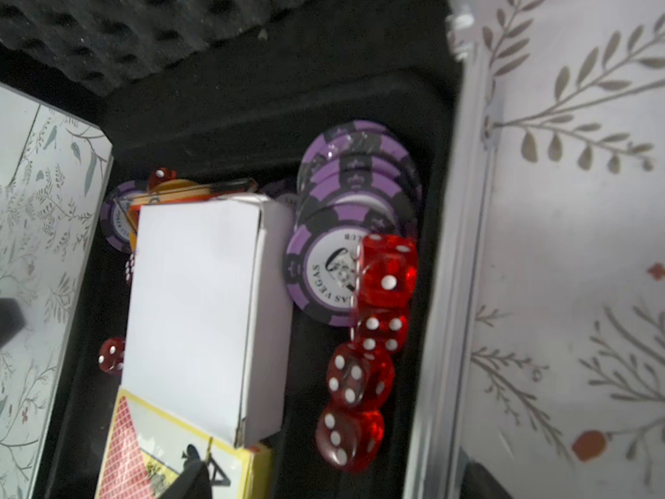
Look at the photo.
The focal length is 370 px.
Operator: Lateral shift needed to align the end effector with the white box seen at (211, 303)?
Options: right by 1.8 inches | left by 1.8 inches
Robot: left by 1.8 inches
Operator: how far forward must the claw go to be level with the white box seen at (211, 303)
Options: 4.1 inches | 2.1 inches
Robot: 2.1 inches
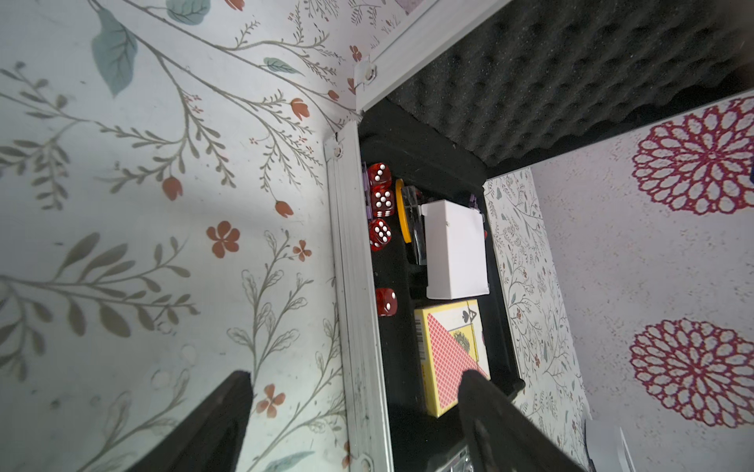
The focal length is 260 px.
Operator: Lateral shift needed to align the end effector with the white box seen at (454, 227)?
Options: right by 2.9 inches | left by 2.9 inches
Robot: right by 2.9 inches
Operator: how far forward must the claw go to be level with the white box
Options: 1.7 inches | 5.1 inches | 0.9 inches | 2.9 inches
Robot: 5.1 inches
